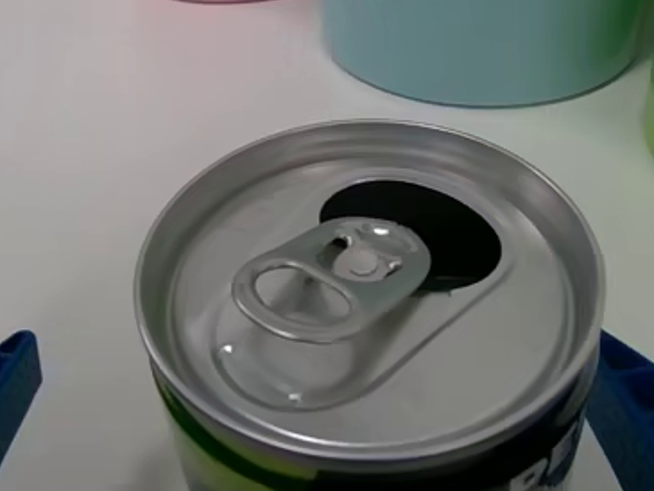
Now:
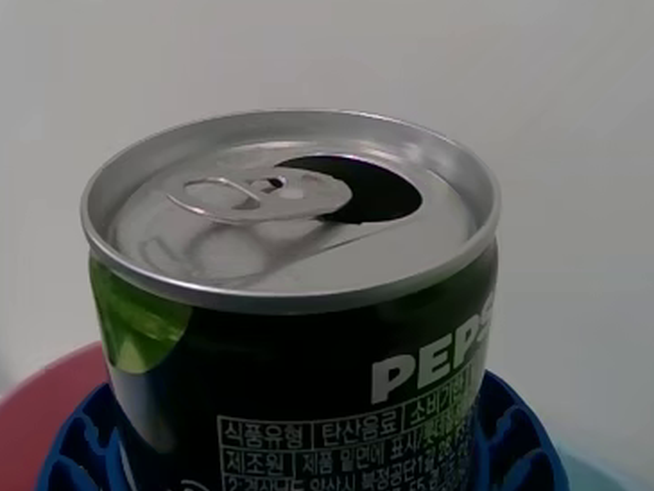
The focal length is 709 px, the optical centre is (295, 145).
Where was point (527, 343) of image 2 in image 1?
out of view
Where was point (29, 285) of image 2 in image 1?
out of view
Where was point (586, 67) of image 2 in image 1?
out of view
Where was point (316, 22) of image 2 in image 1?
out of view
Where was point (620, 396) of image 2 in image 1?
out of view
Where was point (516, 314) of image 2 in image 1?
out of view
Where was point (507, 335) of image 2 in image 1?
out of view
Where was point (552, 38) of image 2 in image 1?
out of view
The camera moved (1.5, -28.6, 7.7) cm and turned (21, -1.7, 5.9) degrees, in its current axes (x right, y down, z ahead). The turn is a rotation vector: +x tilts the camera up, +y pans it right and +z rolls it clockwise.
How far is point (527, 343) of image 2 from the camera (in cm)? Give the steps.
Same point in image 1: out of view, so can't triangulate
Depth ≈ 27.9 cm
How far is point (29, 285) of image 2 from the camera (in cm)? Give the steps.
Same point in image 1: out of view, so can't triangulate
Depth ≈ 64.7 cm
